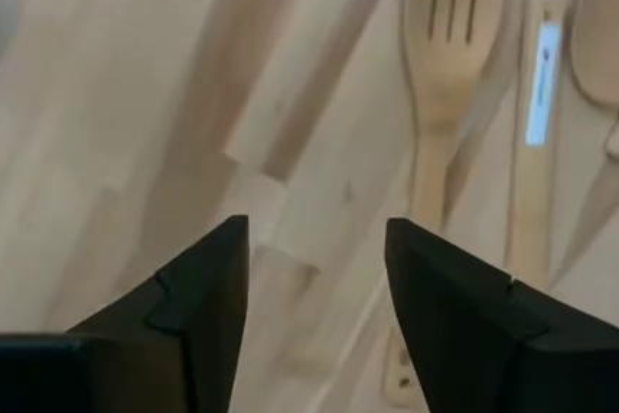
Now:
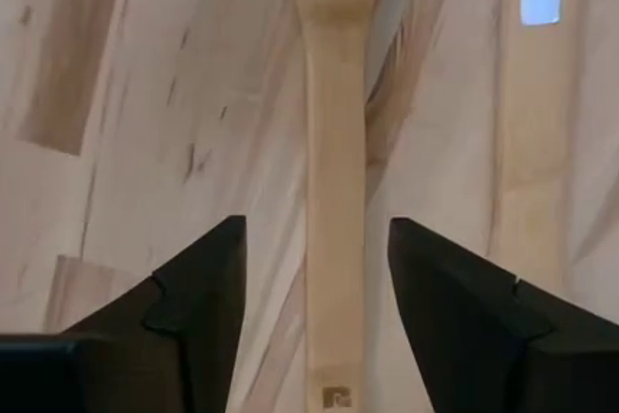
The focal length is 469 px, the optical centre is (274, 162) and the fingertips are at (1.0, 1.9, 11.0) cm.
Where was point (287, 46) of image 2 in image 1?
[407, 145]
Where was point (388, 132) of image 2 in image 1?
[453, 195]
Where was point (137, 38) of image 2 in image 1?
[333, 126]
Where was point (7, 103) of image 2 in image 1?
[255, 149]
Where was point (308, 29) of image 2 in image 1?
[422, 133]
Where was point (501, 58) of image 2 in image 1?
[515, 161]
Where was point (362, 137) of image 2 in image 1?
[442, 192]
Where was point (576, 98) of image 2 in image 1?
[552, 187]
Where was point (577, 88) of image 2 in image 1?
[553, 182]
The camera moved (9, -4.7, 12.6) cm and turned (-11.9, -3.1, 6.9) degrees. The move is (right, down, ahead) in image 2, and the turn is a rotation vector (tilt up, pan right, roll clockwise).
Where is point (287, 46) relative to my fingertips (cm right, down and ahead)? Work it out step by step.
Same point in image 1: (407, 145)
Lens distortion: small
With the camera's turn undone = (407, 145) rotated by (11.9, 3.1, -6.9) degrees = (431, 26)
Shift in x = 431 - 287 = 144 px
Pixels from centre = 431 - 274 = 157 px
Depth = (focal length · move right - pixels from centre · move ahead) / shift = (469 · 9 - 157 · 12.6) / 144 = (4221 - 1978.2) / 144 = 2242.8 / 144 = 15.6 cm
Right of the camera = (x - centre x) · depth / focal length = (287 - 274) · 15.6 / 469 = 0.4 cm
Down from the camera = (y - centre y) · depth / focal length = (46 - 162) · 15.6 / 469 = -3.9 cm
Offset = (right, down, depth) - fingertips = (0.4, -3.9, 15.6) - (1.0, 1.9, 11.0) = (-0.6, -5.8, 4.6) cm
Between the fingers? no
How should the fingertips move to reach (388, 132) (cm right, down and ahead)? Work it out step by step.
Same point in image 1: (453, 195)
Lens distortion: small
With the camera's turn undone = (453, 195) rotated by (11.9, 3.1, -6.9) degrees = (482, 73)
Shift in x = 482 - 388 = 94 px
Pixels from centre = 482 - 274 = 208 px
Depth = (focal length · move right - pixels from centre · move ahead) / shift = (469 · 9 - 208 · 12.6) / 94 = (4221 - 2620.8) / 94 = 1600.2 / 94 = 17.0 cm
Right of the camera = (x - centre x) · depth / focal length = (388 - 274) · 17.0 / 469 = 4.1 cm
Down from the camera = (y - centre y) · depth / focal length = (132 - 162) · 17.0 / 469 = -1.1 cm
Offset = (right, down, depth) - fingertips = (4.1, -1.1, 17.0) - (1.0, 1.9, 11.0) = (3.1, -3.0, 6.0) cm
Between the fingers? no
